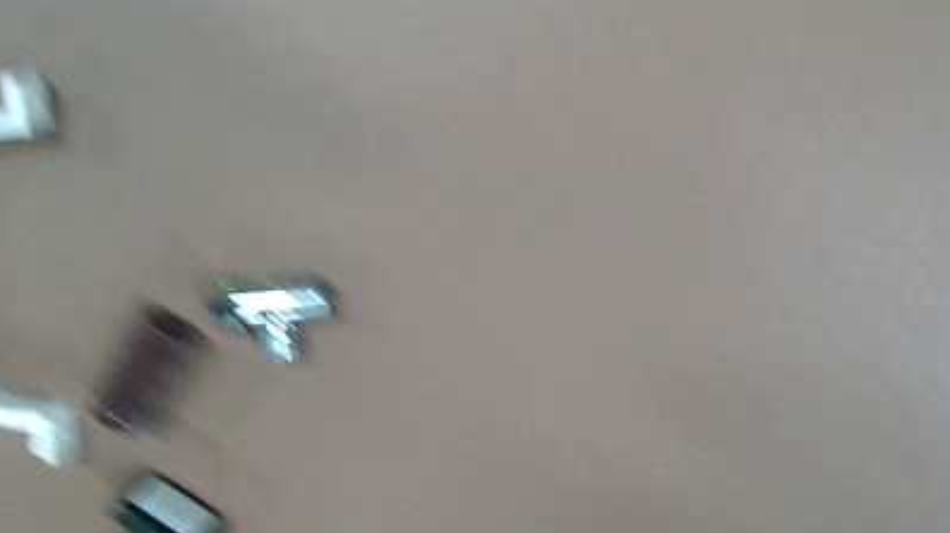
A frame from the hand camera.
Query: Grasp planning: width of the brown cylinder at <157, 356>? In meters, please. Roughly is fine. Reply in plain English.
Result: The estimated width of the brown cylinder at <157, 356> is 0.03 meters.
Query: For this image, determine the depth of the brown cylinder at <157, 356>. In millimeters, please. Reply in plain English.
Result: The estimated depth of the brown cylinder at <157, 356> from the camera is 471 millimeters.
